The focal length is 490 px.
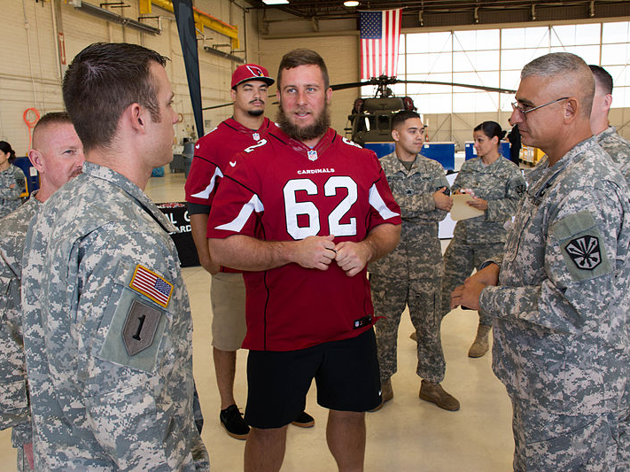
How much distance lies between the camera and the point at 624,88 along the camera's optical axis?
21.4 m

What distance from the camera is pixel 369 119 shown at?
12232mm

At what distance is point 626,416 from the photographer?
169cm

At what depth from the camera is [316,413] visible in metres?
3.15

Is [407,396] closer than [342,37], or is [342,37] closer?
[407,396]

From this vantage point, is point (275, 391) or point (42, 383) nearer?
point (42, 383)

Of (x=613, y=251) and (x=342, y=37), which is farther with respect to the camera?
(x=342, y=37)

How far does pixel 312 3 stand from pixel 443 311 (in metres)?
20.5

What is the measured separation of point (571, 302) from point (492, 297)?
280mm

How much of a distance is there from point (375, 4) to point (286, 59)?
2139 cm

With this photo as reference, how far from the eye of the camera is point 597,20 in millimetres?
20569

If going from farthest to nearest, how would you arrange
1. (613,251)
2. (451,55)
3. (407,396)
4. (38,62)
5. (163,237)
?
1. (451,55)
2. (38,62)
3. (407,396)
4. (613,251)
5. (163,237)

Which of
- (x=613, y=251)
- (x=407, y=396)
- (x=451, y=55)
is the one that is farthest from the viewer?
(x=451, y=55)

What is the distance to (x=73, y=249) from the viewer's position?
37.8 inches

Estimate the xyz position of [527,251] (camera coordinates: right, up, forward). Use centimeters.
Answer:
(71, -5, 162)

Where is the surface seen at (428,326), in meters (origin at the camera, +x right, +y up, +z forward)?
(0.74, -0.59, 3.17)

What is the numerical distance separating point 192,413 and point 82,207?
1.90ft

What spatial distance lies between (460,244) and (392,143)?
7299 millimetres

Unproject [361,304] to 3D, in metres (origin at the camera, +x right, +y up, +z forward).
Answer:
(0.19, -0.28, 1.97)

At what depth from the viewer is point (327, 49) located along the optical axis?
22806 millimetres

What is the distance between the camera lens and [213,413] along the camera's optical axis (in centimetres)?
317

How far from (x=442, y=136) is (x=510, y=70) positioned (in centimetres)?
408

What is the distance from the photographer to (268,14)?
2314cm
